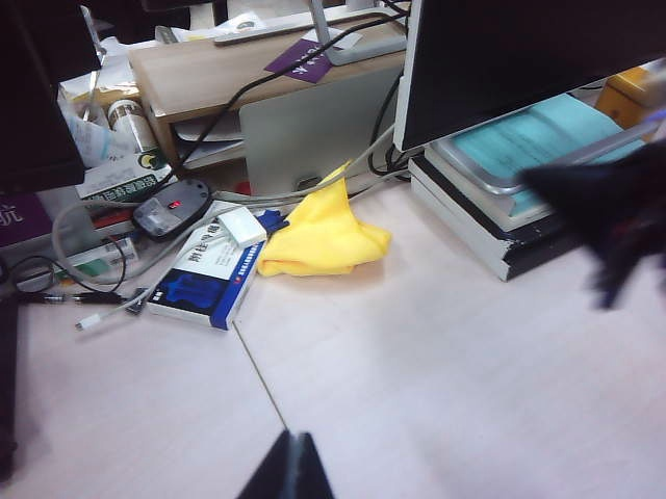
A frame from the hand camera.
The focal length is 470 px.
Pixel (468, 215) and the mouse at pixel (170, 209) sit about 39 cm from each other.
From where the picture was taken, the mouse at pixel (170, 209) is about 62 cm away.
Pixel (502, 205) has a depth from the camera of 59 cm.
distance from pixel (360, 299) to pixel (584, 429) is roughly 27 cm
Pixel (584, 429) is at a depth of 48 cm.
The segment joining pixel (323, 447) and pixel (458, 323) has a length of 21 cm.
